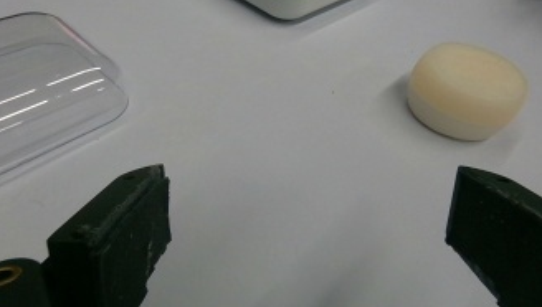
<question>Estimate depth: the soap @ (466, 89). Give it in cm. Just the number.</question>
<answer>20.7</answer>
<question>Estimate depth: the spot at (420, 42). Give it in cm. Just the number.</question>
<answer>30.4</answer>
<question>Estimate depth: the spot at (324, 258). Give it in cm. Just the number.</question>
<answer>16.3</answer>
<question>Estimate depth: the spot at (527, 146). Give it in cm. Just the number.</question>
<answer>23.1</answer>
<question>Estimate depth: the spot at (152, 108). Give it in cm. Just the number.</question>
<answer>21.5</answer>
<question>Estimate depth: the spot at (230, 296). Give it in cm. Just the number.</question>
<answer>14.7</answer>
